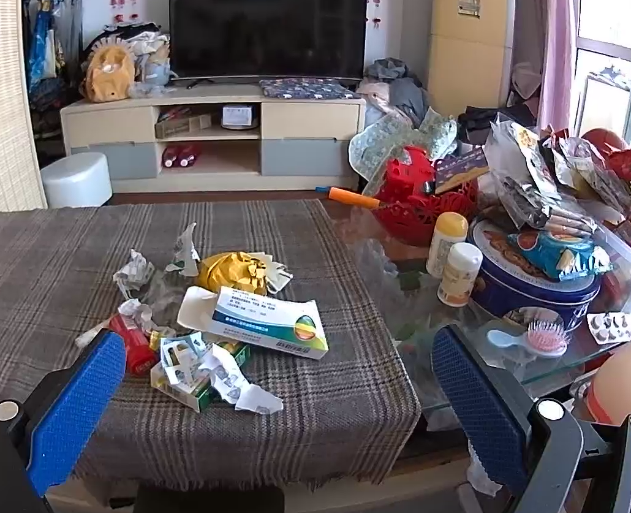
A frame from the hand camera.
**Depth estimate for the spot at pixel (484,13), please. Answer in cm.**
It's 149.3 cm away.

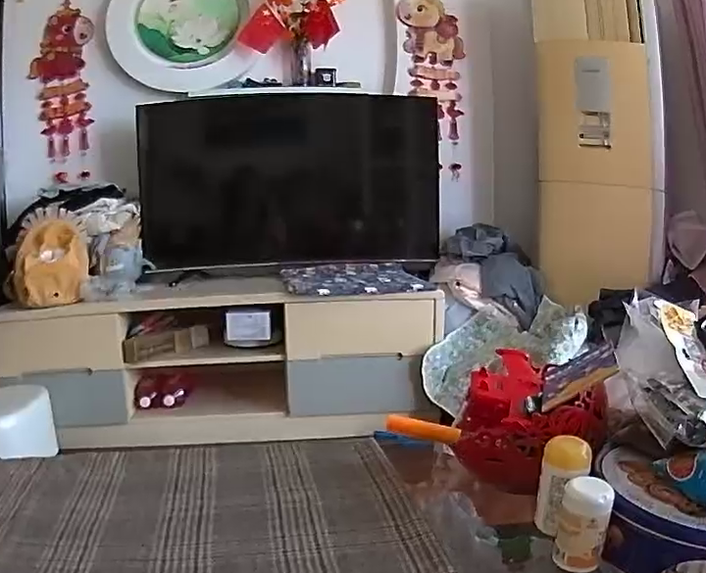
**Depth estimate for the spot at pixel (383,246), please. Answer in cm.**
It's 221.6 cm away.

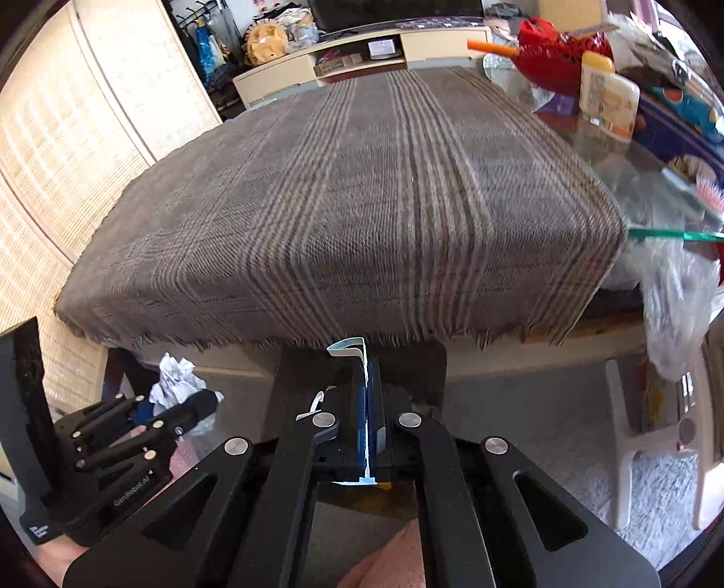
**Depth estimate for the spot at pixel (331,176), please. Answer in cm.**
It's 22.5 cm away.

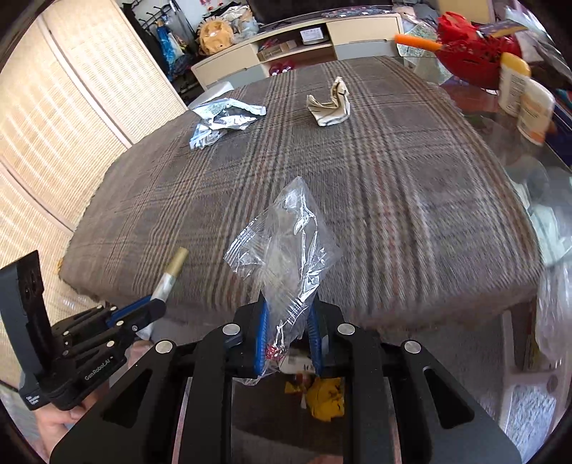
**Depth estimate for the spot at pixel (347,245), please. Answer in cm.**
It's 15.5 cm away.

